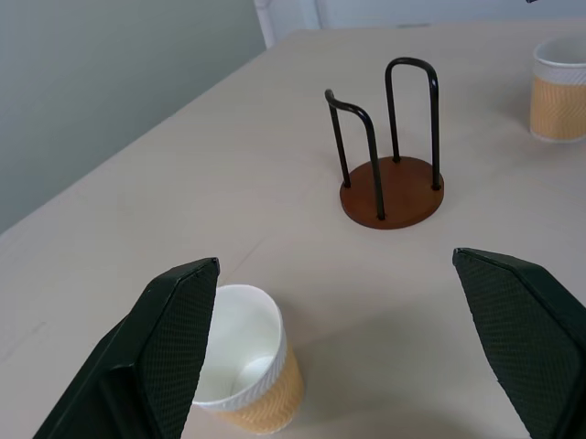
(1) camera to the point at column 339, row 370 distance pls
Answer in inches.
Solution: ~10.1 inches
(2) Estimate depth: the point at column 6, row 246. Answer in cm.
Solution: ~49.4 centimeters
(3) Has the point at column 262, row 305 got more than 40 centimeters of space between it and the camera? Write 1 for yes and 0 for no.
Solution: 0
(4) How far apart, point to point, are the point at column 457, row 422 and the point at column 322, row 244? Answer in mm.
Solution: ~177 millimeters
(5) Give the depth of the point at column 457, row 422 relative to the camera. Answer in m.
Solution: ~0.215 meters
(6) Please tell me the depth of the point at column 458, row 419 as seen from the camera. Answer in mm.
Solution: ~216 millimeters
